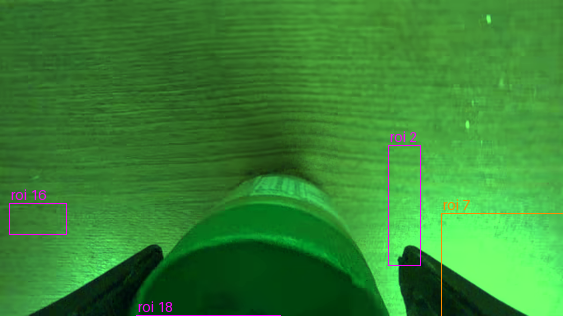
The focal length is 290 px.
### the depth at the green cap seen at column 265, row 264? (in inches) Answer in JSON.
{"result_in": 2.5}

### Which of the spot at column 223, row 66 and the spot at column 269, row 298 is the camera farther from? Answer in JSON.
{"result": "spot at column 223, row 66"}

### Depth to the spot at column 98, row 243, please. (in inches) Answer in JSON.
{"result_in": 6.1}

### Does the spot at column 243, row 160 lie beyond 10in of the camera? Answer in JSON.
{"result": false}

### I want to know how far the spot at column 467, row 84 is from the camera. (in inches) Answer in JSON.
{"result_in": 5.4}

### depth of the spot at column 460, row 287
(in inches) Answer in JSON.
{"result_in": 2.6}

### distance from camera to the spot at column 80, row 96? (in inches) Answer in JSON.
{"result_in": 5.9}

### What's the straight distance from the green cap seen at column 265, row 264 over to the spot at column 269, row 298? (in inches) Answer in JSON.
{"result_in": 0.3}

